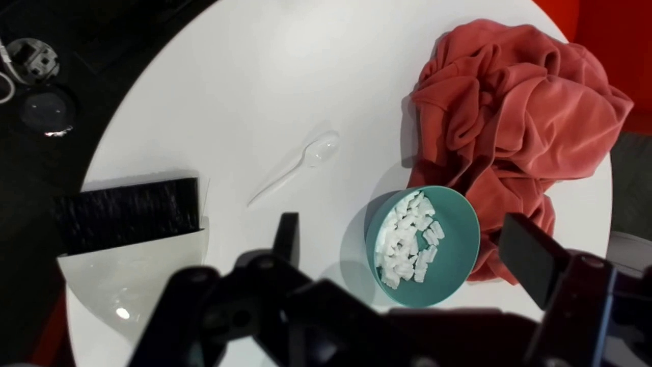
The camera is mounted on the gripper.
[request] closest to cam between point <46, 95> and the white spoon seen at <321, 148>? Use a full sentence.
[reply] Between the white spoon seen at <321, 148> and point <46, 95>, the nearer to the camera turns out to be the white spoon seen at <321, 148>.
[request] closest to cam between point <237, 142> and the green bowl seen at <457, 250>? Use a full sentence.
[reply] Between point <237, 142> and the green bowl seen at <457, 250>, the one closer to the camera is point <237, 142>.
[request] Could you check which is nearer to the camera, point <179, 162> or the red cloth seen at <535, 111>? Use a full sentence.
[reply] Of point <179, 162> and the red cloth seen at <535, 111>, the one in front from the camera's view is point <179, 162>.
